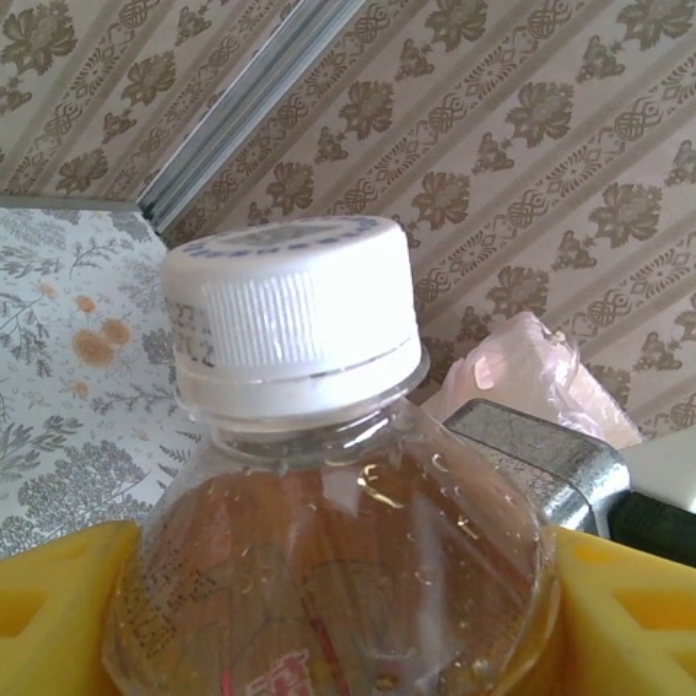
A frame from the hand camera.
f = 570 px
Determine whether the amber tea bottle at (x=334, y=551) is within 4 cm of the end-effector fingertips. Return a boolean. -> true
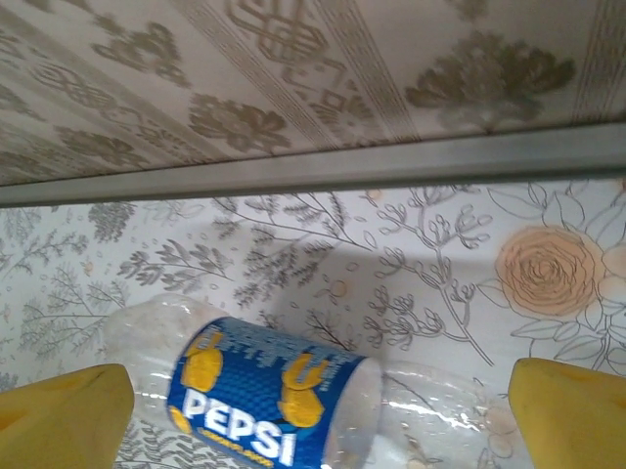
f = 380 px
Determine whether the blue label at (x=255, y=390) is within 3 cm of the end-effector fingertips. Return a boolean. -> false
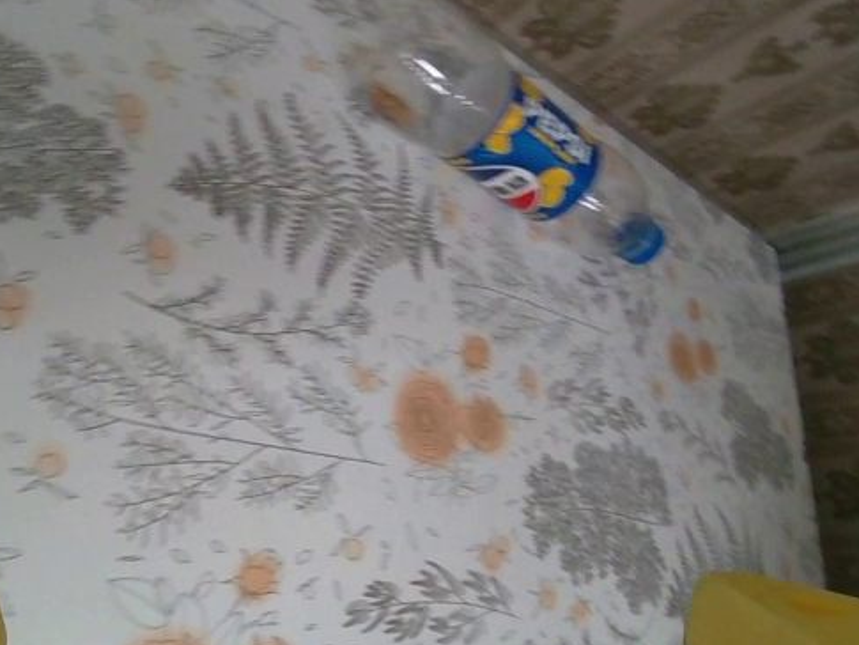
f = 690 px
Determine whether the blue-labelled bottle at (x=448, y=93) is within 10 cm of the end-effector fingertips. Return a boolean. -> false
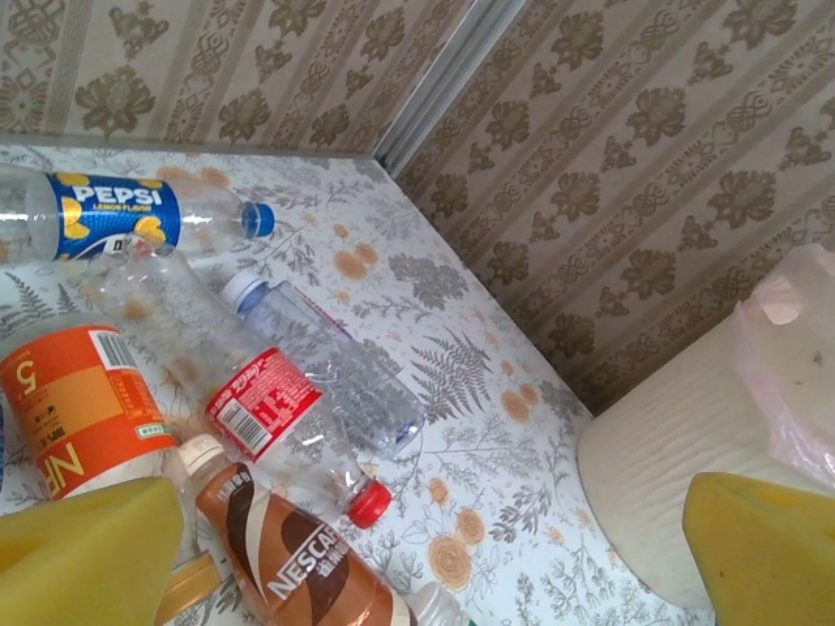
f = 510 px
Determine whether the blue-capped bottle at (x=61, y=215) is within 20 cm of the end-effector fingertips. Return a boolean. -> false
